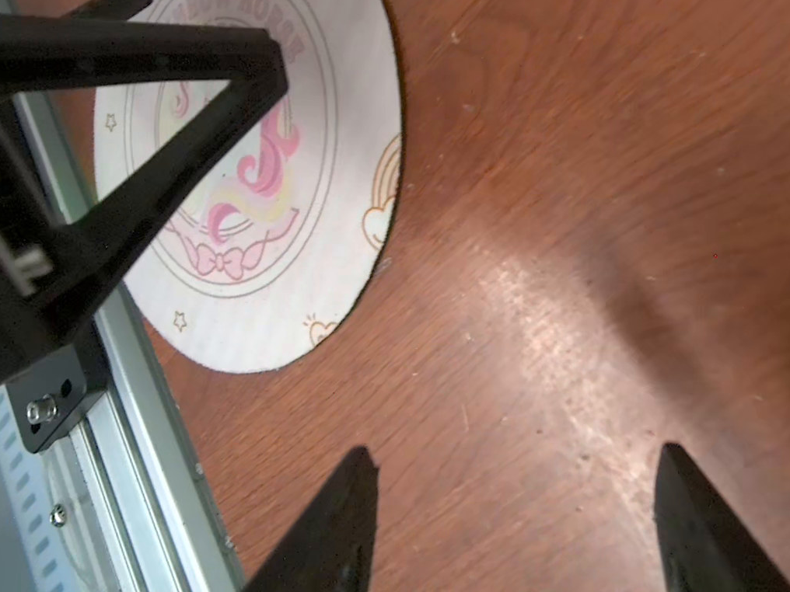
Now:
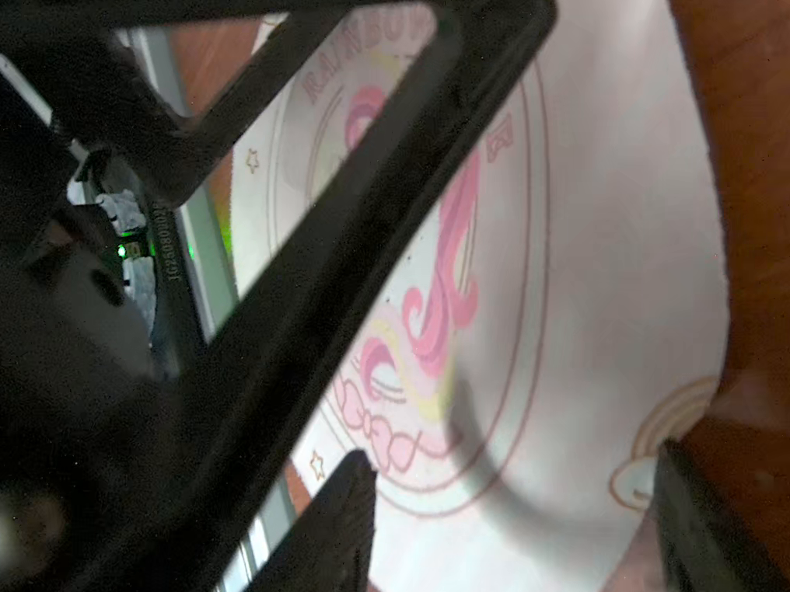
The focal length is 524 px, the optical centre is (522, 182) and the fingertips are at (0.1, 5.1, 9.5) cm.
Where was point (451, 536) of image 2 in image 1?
[285, 286]
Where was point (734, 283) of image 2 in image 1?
[400, 85]
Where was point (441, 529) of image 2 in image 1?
[279, 285]
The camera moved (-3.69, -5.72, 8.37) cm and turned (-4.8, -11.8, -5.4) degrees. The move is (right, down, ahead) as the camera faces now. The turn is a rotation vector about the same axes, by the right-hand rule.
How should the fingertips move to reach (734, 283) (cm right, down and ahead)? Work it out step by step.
In image 1: (400, 85)
Lens distortion: small
Corrected for the turn = (400, 85) rotated by (4.8, 11.8, 5.4) degrees = (520, 36)
Parallax in y = 36 − 283 = -247 px
Pixels from centre = 36 − 182 = -146 px
Depth = (focal length × move down − pixels from centre × move ahead) / parallax = (524 × (-5.72) − (-146) × 8.37) / (-247) = (-2997.28 − (-1222.02)) / (-247) = -1775.26 / (-247) = 7.2 cm
Right of the camera = (x − centre x) × depth / focal length = (734 − 522) × 7.2 / 524 = 2.9 cm
Down from the camera = (y − centre y) × depth / focal length = (283 − 182) × 7.2 / 524 = 1.4 cm
From the fingertips = (right, down, depth) − fingertips = (2.9, 1.4, 7.2) − (0.1, 5.1, 9.5) = (2.8, -3.7, -2.3) cm
Between the fingers? no
